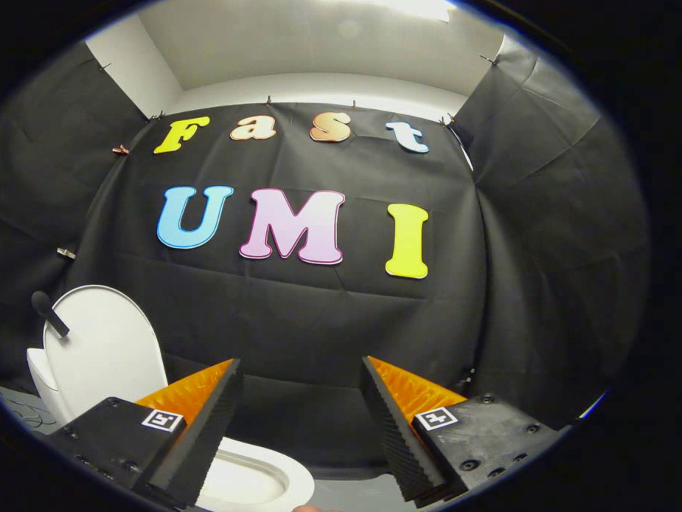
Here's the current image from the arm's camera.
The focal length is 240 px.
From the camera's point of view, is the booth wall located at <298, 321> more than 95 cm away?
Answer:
No
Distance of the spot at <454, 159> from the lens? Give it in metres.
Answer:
1.080 m
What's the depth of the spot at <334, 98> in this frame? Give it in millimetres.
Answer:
1185 mm
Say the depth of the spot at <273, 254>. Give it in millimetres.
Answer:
799 mm
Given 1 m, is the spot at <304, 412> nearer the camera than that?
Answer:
Yes
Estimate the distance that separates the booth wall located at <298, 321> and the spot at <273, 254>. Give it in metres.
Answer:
0.269 m
